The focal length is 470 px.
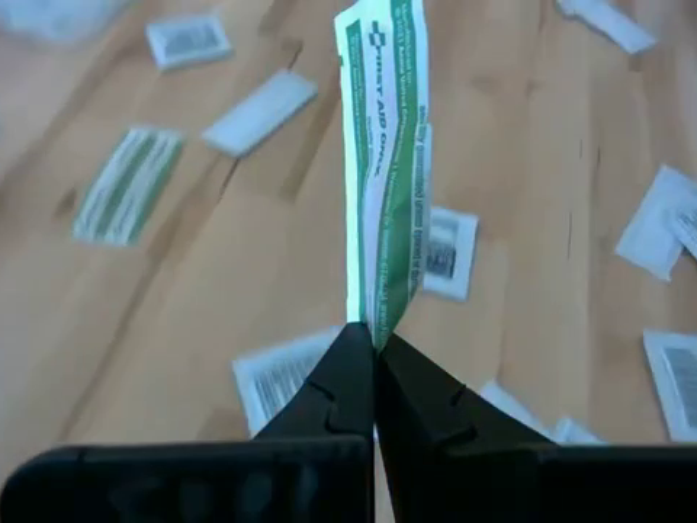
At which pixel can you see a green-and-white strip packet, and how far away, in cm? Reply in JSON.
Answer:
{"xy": [382, 160], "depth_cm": 9.4}

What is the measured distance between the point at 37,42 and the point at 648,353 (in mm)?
457

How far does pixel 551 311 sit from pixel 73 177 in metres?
0.290

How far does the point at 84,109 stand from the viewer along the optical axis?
12.29 inches

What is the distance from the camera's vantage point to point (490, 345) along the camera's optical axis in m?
0.244

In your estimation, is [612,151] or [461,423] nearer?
[461,423]

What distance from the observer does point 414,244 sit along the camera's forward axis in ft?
0.323

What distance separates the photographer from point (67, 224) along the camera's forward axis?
263 millimetres

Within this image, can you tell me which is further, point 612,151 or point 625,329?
point 612,151

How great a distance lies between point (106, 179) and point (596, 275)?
296mm

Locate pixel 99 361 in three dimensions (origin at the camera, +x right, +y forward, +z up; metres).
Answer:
(-0.121, 0.223, -0.048)

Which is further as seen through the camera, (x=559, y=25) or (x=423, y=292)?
(x=559, y=25)

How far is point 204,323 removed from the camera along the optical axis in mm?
238

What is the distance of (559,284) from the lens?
0.267 meters

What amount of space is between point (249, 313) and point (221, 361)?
0.028m

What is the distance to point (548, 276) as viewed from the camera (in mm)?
270

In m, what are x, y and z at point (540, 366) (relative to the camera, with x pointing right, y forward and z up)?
(0.097, 0.240, -0.053)

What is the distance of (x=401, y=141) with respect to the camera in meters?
0.093
